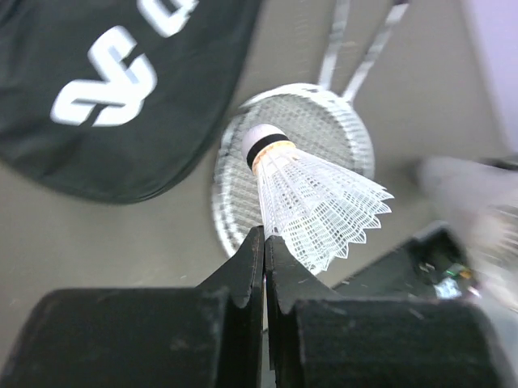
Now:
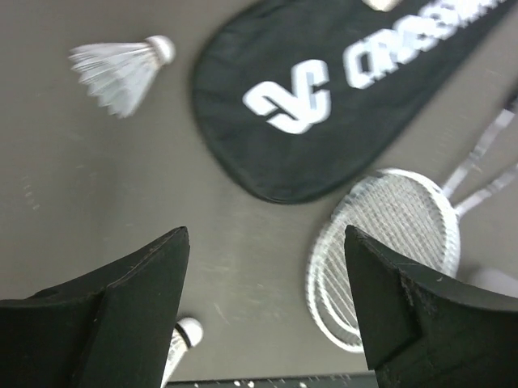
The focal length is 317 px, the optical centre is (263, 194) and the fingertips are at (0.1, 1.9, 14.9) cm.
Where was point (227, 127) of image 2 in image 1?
[51, 155]
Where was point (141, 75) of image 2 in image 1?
out of view
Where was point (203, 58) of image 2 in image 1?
out of view
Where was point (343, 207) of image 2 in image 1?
[223, 162]
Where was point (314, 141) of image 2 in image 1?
[157, 115]
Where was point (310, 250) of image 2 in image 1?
[212, 219]
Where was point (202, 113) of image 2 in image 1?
[14, 157]
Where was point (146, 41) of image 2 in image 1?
out of view
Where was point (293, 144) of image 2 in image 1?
[135, 131]
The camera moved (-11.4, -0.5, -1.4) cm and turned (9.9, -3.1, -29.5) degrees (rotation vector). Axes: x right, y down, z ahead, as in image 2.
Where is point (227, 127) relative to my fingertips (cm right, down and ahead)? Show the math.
In image 1: (51, 155)
Lens distortion: small
Without the rotation = (51, 155) rotated by (-9.9, 3.1, 29.5) degrees = (111, 119)
Parallax in x = 111 − 227 = -116 px
Pixels from centre = 111 − 263 = -152 px
Depth = (focal length × move right − pixels from centre × move ahead) / parallax = (317 × (-11.4) − (-152) × (-1.4)) / (-116) = (-3613.8 − 212.8) / (-116) = -3826.6 / (-116) = 33.0 cm
Right of the camera = (x − centre x) × depth / focal length = (227 − 263) × 33.0 / 317 = -3.7 cm
Down from the camera = (y − centre y) × depth / focal length = (127 − 194) × 33.0 / 317 = -7.0 cm
Offset = (right, down, depth) − fingertips = (-3.7, -7.0, 33.0) − (0.1, 1.9, 14.9) = (-3.8, -8.9, 18.1) cm
Between the fingers? no
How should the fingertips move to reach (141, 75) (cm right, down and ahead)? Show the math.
In image 1: out of view, so can't triangulate
Depth ≈ 28.8 cm
Right of the camera = (x − centre x) × depth / focal length = (141 − 263) × 28.8 / 317 = -11.1 cm
Down from the camera = (y − centre y) × depth / focal length = (75 − 194) × 28.8 / 317 = -10.8 cm
Offset = (right, down, depth) − fingertips = (-11.1, -10.8, 28.8) − (0.1, 1.9, 14.9) = (-11.2, -12.7, 13.9) cm
Between the fingers? no
